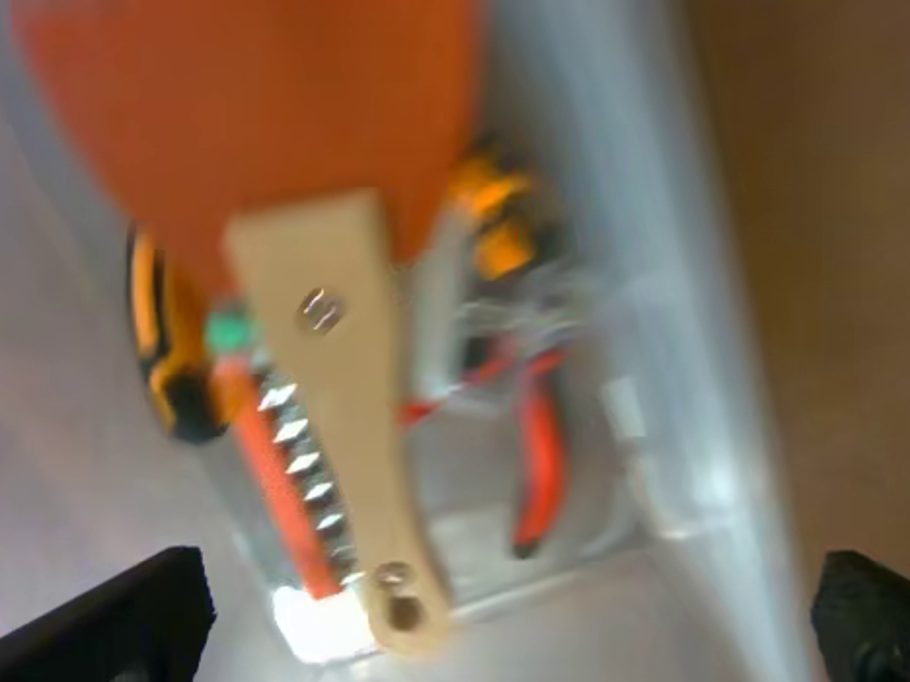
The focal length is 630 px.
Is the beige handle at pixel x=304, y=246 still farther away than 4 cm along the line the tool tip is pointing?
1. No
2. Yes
2.
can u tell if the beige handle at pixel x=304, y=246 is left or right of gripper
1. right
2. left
2.
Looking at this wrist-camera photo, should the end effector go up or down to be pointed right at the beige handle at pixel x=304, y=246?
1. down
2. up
2.
